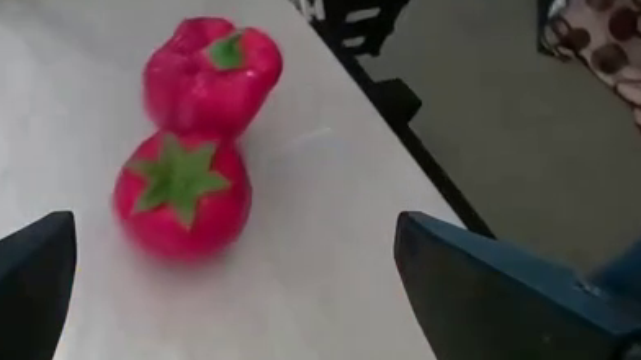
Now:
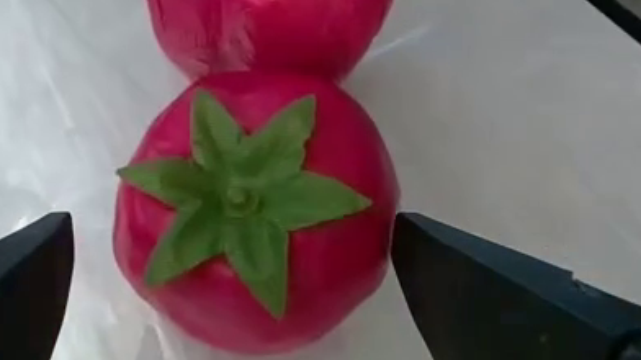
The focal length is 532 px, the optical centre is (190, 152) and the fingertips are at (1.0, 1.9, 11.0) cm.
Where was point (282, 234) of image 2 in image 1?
[194, 196]
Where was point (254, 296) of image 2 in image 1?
[180, 222]
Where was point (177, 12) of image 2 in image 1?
[158, 94]
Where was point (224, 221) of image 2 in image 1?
[170, 189]
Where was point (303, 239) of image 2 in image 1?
[203, 201]
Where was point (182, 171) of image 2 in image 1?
[152, 167]
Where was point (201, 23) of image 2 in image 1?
[169, 101]
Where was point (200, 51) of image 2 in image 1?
[166, 114]
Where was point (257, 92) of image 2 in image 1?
[192, 137]
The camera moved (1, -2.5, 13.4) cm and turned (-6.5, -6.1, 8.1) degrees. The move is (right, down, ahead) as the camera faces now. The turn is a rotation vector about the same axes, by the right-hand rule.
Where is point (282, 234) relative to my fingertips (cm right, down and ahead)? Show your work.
Same point in image 1: (194, 196)
Lens distortion: small
Corrected for the turn = (194, 196) rotated by (6.5, 6.1, -8.1) degrees = (253, 131)
Disparity in y = 131 − 234 = -103 px
Pixels from centre = 131 − 152 = -21 px
Depth = (focal length × move down − pixels from centre × move ahead) / disparity = (532 × (-2.5) − (-21) × 13.4) / (-103) = (-1330 − (-281.4)) / (-103) = -1048.6 / (-103) = 10.2 cm
Right of the camera = (x − centre x) × depth / focal length = (282 − 190) × 10.2 / 532 = 1.8 cm
Down from the camera = (y − centre y) × depth / focal length = (234 − 152) × 10.2 / 532 = 1.6 cm
From the fingertips = (right, down, depth) − fingertips = (1.8, 1.6, 10.2) − (1.0, 1.9, 11.0) = (0.8, -0.3, -0.8) cm
Between the fingers? yes
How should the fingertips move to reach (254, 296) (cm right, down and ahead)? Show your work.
Same point in image 1: (180, 222)
Lens distortion: small
Corrected for the turn = (180, 222) rotated by (6.5, 6.1, -8.1) degrees = (242, 158)
Disparity in y = 158 − 296 = -138 px
Pixels from centre = 158 − 152 = 6 px
Depth = (focal length × move down − pixels from centre × move ahead) / disparity = (532 × (-2.5) − 6 × 13.4) / (-138) = (-1330 − 80.4) / (-138) = -1410.4 / (-138) = 10.2 cm
Right of the camera = (x − centre x) × depth / focal length = (254 − 190) × 10.2 / 532 = 1.2 cm
Down from the camera = (y − centre y) × depth / focal length = (296 − 152) × 10.2 / 532 = 2.8 cm
From the fingertips = (right, down, depth) − fingertips = (1.2, 2.8, 10.2) − (1.0, 1.9, 11.0) = (0.2, 0.9, -0.8) cm
Between the fingers? yes
